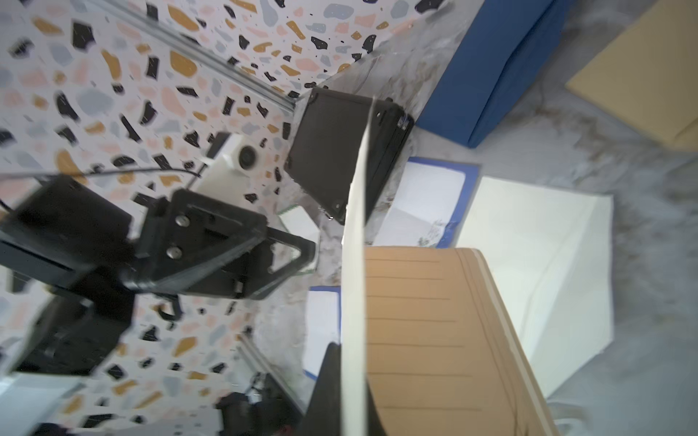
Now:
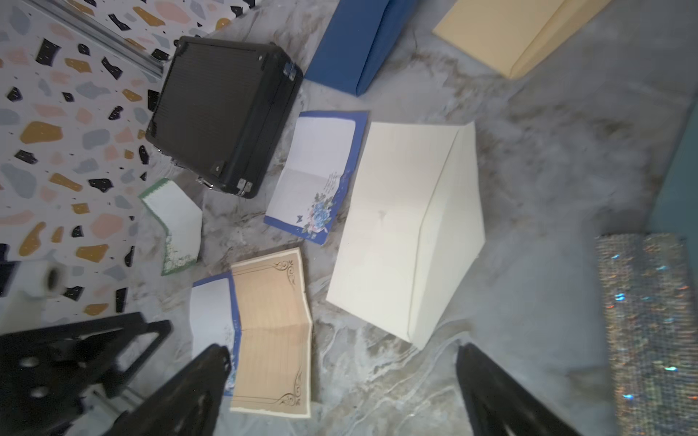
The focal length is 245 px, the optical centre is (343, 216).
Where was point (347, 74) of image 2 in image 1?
[458, 126]
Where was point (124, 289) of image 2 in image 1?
hidden
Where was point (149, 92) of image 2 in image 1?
[284, 124]
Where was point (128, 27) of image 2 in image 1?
[275, 79]
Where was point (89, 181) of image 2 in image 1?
[245, 195]
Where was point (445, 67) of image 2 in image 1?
[579, 127]
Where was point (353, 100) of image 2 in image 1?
[465, 151]
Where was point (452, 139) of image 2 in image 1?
[580, 209]
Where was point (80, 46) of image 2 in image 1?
[245, 97]
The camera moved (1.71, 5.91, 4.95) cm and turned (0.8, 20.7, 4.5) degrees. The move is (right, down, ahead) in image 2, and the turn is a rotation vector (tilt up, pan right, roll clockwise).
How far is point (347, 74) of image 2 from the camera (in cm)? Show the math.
In image 1: (458, 126)
Lens distortion: small, but non-square pixels can throw off triangulation
Depth by eye ≈ 34.0 cm
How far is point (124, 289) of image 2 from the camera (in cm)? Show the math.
In image 1: hidden, so can't triangulate
Depth by eye ≈ 61.9 cm
